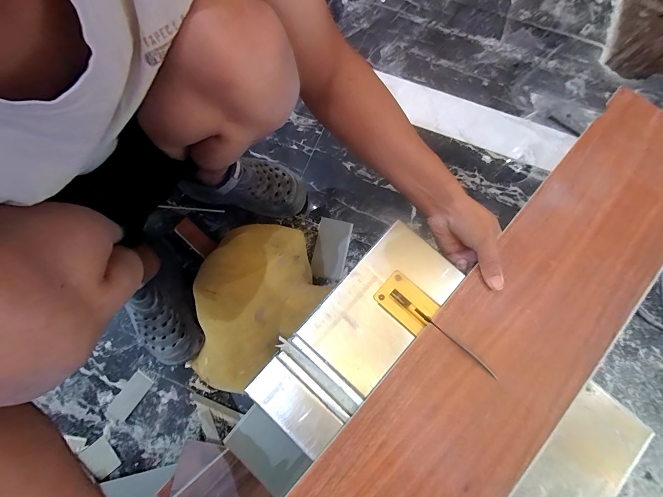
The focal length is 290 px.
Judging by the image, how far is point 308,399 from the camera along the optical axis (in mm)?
354

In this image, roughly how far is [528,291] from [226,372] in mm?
494

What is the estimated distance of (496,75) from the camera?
0.768 m

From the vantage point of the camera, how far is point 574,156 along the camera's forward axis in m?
0.425

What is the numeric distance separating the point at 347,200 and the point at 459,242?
33.8 cm

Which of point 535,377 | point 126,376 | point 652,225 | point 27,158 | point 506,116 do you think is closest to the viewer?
point 27,158

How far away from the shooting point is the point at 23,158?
205 millimetres

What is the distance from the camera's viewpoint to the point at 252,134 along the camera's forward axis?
321mm

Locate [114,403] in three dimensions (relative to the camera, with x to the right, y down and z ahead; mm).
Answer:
(-442, 317, 593)

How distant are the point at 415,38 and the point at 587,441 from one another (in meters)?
0.910

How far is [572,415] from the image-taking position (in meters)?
0.345

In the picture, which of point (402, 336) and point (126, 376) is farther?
point (126, 376)

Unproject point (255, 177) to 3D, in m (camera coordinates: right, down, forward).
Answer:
(-0.164, -0.153, 0.628)

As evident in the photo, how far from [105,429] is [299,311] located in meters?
0.478

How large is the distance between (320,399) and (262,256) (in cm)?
25.3

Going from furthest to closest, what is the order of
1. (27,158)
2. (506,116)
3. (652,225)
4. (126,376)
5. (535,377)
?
1. (506,116)
2. (126,376)
3. (652,225)
4. (535,377)
5. (27,158)

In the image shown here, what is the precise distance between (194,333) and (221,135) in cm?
42.6

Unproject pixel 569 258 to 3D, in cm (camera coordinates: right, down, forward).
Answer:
(31.4, 1.3, 38.4)

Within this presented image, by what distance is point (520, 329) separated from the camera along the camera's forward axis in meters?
0.365

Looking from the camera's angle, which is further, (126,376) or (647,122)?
(126,376)

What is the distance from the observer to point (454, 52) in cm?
79.1

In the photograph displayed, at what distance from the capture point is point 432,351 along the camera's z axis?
1.186 ft

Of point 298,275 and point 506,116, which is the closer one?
point 298,275
